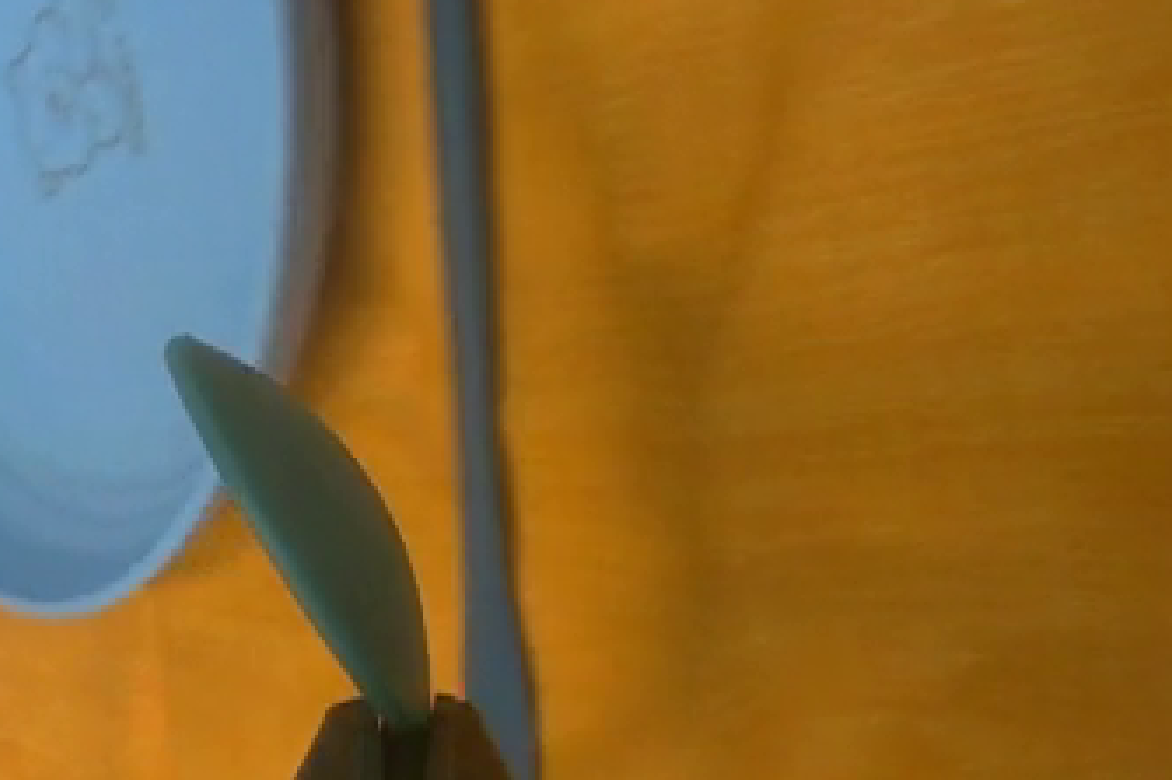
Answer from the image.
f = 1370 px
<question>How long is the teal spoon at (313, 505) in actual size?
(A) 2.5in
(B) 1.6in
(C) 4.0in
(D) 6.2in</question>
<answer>B</answer>
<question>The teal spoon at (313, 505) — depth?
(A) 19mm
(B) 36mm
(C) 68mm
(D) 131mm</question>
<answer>D</answer>
